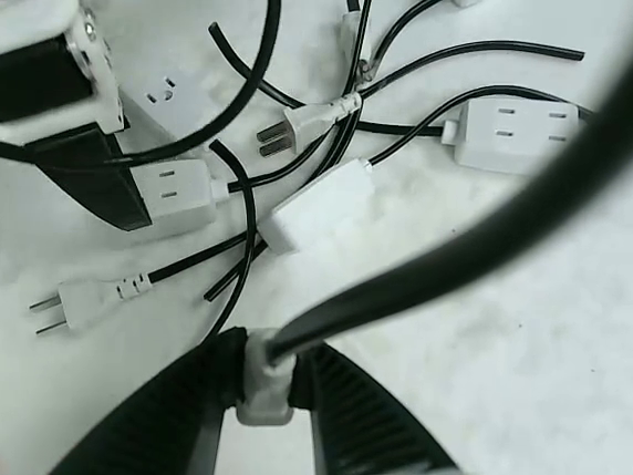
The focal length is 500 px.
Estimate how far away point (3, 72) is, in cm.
12.7
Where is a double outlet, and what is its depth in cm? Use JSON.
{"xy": [509, 131], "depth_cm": 22.2}
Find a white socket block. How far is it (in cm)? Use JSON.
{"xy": [317, 204], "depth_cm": 20.5}
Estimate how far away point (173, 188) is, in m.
0.221
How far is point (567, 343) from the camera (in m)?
0.213
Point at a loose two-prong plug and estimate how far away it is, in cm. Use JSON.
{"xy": [66, 306], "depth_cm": 22.0}
